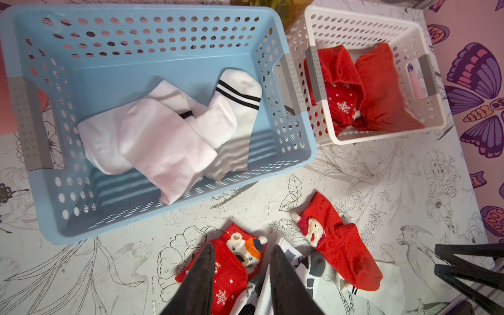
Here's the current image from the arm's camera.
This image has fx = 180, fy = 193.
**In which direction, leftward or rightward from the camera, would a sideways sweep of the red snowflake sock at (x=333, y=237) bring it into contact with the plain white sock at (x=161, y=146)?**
leftward

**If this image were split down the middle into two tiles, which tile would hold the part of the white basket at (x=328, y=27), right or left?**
right

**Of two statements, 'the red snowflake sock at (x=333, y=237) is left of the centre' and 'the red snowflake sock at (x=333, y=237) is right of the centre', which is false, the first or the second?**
the first

